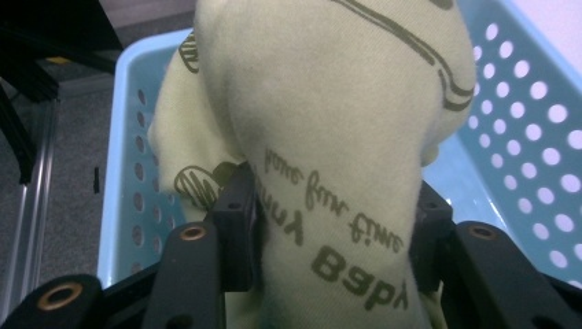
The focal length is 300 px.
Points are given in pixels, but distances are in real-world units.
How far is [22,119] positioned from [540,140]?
1.423m

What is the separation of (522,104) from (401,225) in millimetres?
151

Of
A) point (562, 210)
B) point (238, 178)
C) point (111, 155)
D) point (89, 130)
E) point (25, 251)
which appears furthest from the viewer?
point (89, 130)

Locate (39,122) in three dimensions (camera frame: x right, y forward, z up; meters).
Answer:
(-0.902, 1.055, 0.148)

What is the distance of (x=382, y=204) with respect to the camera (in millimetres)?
56

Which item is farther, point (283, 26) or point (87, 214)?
point (87, 214)

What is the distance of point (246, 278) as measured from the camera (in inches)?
2.91

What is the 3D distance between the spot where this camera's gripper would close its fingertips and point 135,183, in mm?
80

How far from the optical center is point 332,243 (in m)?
0.058

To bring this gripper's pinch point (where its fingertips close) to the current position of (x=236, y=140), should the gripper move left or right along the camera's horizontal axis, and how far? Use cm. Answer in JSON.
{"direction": "left", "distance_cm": 2.6}

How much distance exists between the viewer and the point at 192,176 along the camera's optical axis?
0.091 m

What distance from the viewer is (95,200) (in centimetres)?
92.8

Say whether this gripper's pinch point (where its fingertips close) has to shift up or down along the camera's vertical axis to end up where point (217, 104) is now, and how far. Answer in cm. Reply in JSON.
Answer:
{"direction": "up", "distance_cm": 2.5}

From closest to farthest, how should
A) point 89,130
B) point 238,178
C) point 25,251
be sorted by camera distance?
1. point 238,178
2. point 25,251
3. point 89,130

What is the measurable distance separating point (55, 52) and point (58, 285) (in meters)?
1.231

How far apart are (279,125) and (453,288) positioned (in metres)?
0.055

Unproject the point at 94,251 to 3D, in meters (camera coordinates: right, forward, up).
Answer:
(-0.575, 0.860, -0.255)

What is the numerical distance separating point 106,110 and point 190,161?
3.924ft

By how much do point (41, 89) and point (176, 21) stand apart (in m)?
0.573

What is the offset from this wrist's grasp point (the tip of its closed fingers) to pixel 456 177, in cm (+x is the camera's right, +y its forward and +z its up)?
(10.3, 8.8, -0.2)

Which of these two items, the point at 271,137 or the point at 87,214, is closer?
the point at 271,137

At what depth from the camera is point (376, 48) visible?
0.196 ft

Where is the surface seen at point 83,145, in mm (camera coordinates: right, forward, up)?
(-717, 1017, 62)

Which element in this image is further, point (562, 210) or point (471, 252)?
point (562, 210)

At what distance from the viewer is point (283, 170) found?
61 mm

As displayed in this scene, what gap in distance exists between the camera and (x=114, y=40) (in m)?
1.018

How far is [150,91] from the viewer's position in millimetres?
165
